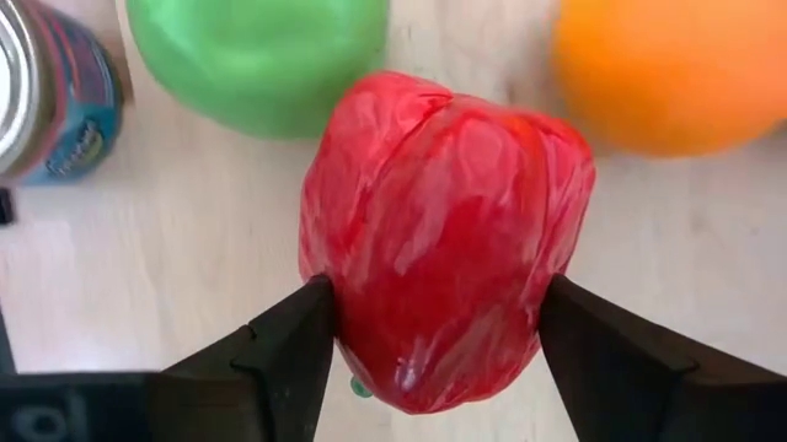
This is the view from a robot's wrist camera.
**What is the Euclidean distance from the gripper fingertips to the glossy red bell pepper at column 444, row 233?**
Approximately 0.030 m

